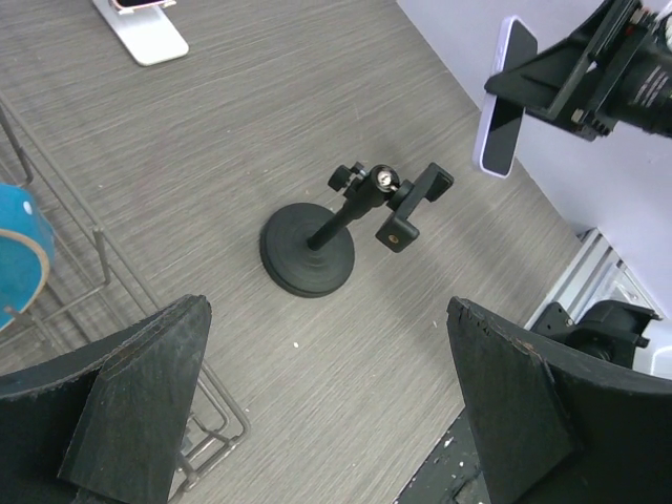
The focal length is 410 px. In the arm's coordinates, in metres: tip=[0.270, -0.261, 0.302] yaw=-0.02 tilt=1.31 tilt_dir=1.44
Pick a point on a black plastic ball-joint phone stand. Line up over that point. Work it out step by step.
Black plastic ball-joint phone stand: pixel (307, 246)
Going straight down, the gripper lands at: (211, 383)
Error right in the picture ≈ 0.084 m
Error up in the picture ≈ 0.148 m
Picture right, in the arm's axes = (cos(yaw), sin(yaw)) = (cos(-0.02), sin(-0.02)) = (1.000, -0.020)
Picture up, in the arm's axes = (-sin(yaw), cos(yaw)) = (0.020, 1.000)
Move = error right · picture right + error up · picture up = 0.084 · (1.000, -0.020) + 0.148 · (0.020, 1.000) = (0.087, 0.146) m
Target = tip + move = (0.270, -0.261) + (0.087, 0.146) = (0.357, -0.115) m
Distance to move = √(0.087² + 0.146²) = 0.170 m
Lined up to begin with (within 0.02 m)? 0.170 ≥ 0.02, so no
